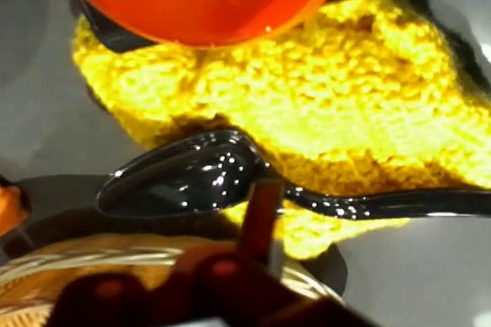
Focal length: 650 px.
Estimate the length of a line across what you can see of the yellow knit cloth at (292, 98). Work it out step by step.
Actual size ≈ 16.3 cm
Opposite edges: (106, 107), (479, 90)
Size in the image = √((479 − 106)² + (107 − 90)²) = 373 px
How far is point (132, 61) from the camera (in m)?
0.26
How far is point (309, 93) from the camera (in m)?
0.25
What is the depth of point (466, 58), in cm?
31.0
